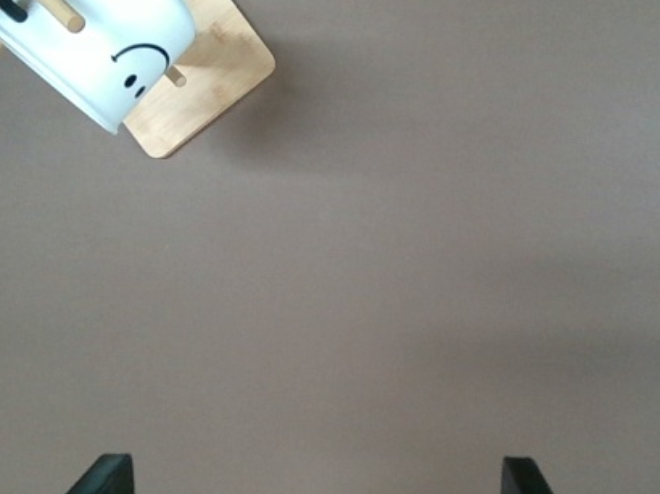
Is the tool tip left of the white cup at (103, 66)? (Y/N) N
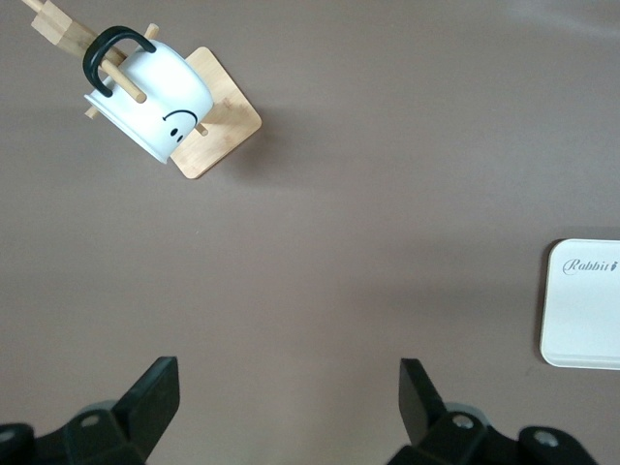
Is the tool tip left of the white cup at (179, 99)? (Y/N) N
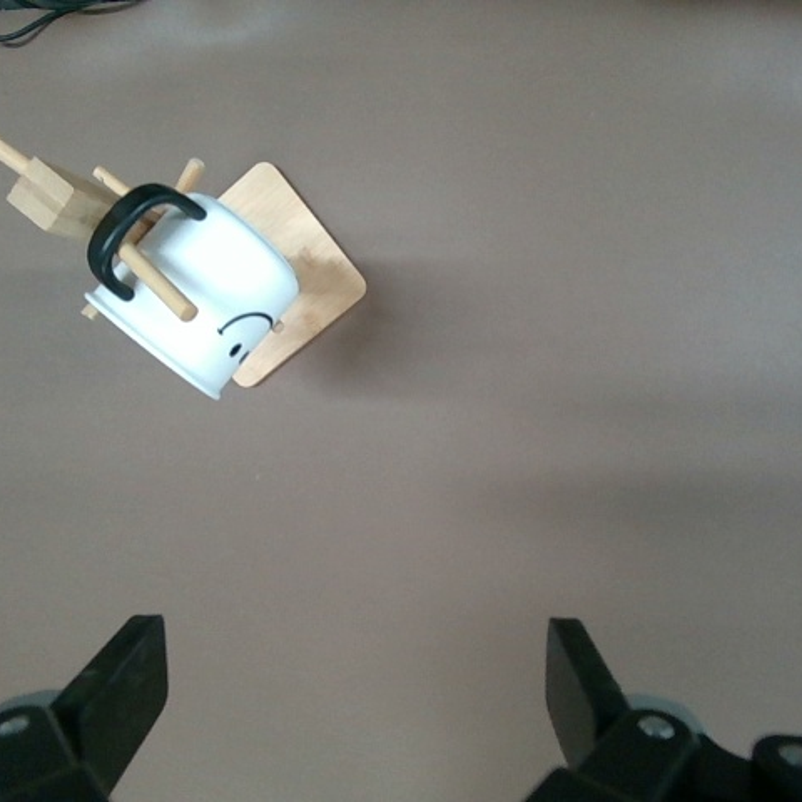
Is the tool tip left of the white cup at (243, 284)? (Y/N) N
